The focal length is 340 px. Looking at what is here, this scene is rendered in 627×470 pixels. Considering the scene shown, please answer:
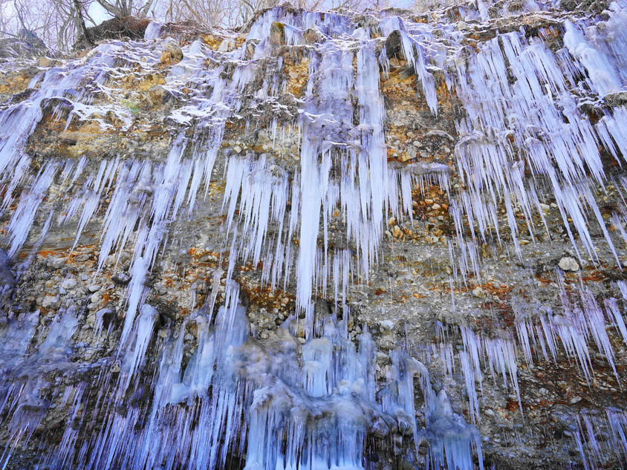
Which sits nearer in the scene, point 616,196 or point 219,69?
point 616,196

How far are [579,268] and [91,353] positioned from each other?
6655mm

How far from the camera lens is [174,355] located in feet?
14.9

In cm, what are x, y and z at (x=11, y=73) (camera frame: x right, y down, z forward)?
(-586, -313, 671)

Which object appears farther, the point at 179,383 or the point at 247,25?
the point at 247,25

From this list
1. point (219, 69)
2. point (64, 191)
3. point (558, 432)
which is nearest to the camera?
point (558, 432)

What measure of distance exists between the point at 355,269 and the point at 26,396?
14.8ft

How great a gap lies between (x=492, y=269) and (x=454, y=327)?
1.02 m

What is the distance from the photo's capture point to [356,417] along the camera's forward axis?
389 cm

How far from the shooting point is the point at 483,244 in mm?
4962

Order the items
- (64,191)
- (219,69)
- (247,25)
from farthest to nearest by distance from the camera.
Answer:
1. (247,25)
2. (219,69)
3. (64,191)

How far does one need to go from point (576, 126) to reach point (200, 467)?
6.84 meters

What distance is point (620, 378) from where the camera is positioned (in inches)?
159

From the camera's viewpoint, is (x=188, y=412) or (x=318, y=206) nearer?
(x=188, y=412)

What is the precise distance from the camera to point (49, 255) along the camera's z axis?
5157 mm

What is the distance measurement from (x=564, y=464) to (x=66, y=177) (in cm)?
808

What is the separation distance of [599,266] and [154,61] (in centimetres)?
834

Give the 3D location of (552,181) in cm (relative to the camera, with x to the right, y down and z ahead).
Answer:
(342, -76, 479)

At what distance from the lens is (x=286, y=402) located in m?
3.98

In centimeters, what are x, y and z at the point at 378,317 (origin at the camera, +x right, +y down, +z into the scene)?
(94, 119, 485)

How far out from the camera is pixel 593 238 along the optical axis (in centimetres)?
457

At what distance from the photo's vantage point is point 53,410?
13.8 ft

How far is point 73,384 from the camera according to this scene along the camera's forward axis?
435 centimetres
